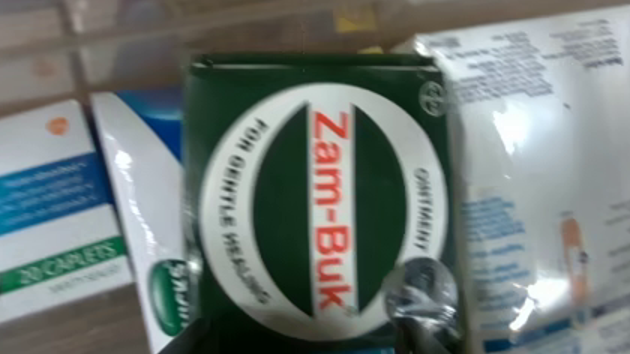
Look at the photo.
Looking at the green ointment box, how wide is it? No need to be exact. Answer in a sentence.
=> From the image, the width of the green ointment box is estimated at 59 millimeters.
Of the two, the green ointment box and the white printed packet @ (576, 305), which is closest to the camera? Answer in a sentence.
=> Between the green ointment box and the white printed packet @ (576, 305), the one closer to the camera is the green ointment box.
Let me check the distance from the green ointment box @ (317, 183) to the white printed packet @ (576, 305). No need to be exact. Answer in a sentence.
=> The straight-line distance between the green ointment box @ (317, 183) and the white printed packet @ (576, 305) is 85 millimeters.
